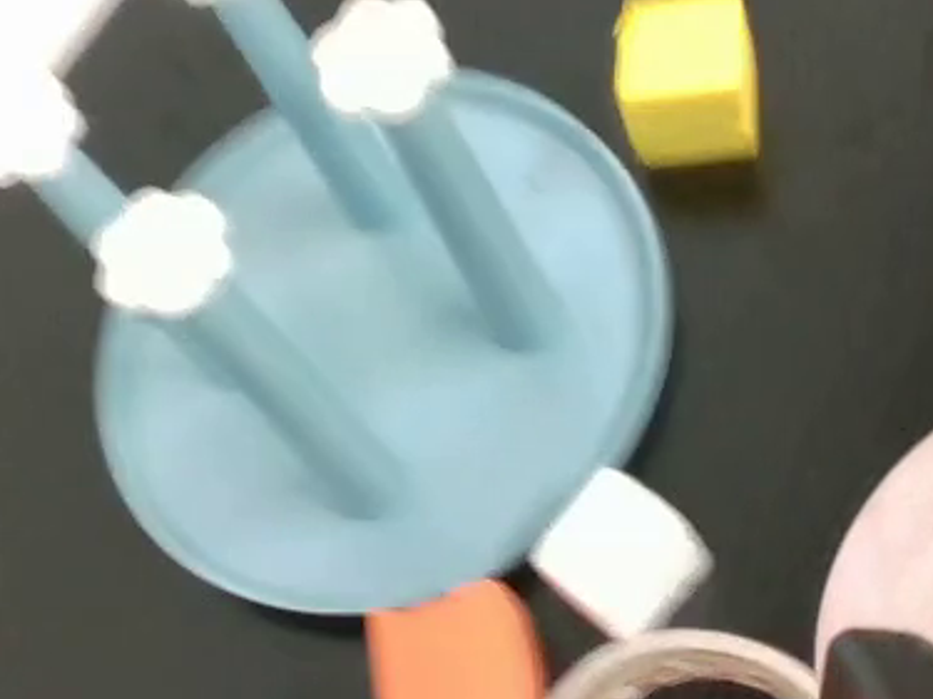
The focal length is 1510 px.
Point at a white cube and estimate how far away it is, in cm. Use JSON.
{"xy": [618, 553], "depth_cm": 39.6}
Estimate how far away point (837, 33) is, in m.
0.488
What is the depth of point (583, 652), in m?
0.411
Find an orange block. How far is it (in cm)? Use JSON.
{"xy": [456, 670], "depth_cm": 39.0}
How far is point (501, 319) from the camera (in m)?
0.463
